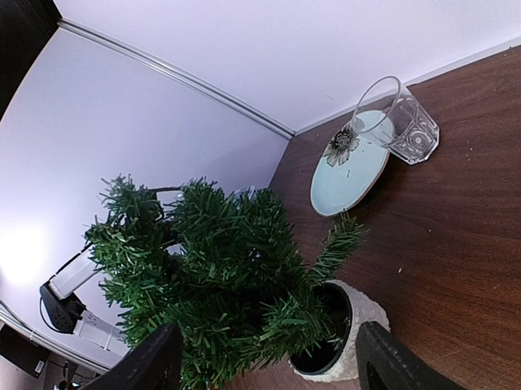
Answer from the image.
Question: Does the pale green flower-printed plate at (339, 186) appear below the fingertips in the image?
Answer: No.

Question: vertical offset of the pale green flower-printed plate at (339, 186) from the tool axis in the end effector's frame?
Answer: Down 0.082 m.

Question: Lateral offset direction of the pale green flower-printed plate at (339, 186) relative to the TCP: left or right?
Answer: Right.

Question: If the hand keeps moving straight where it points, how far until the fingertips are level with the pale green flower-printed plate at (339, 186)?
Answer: Roughly 0.355 m.

